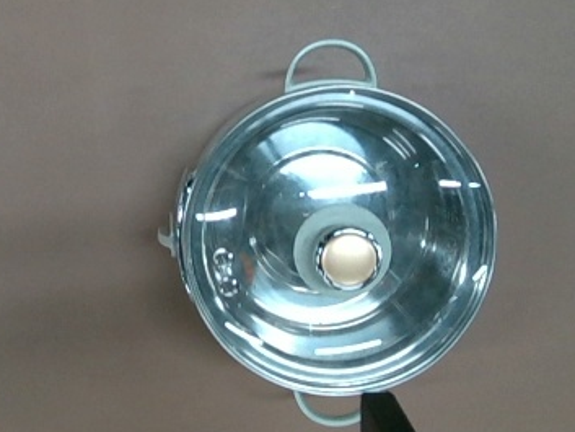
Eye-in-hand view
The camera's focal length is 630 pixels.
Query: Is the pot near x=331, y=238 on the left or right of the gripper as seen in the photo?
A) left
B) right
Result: B
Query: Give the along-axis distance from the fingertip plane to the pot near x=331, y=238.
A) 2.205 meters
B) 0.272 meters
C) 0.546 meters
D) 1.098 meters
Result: B
